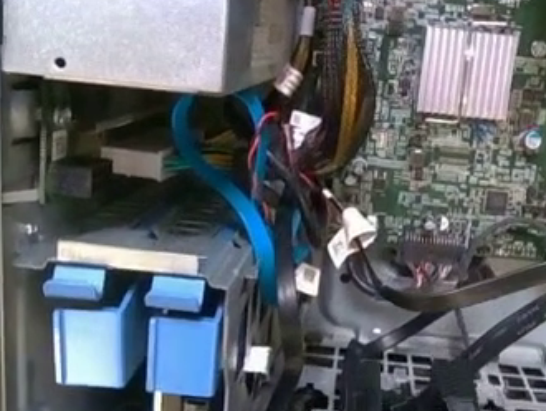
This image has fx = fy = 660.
depth of the point at (62, 131):
8.8 in.
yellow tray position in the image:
Can't see any yellow tray.
the point at (146, 136) observed depth:
10.5 in.
can see the small ribbed heatsink:
Y.
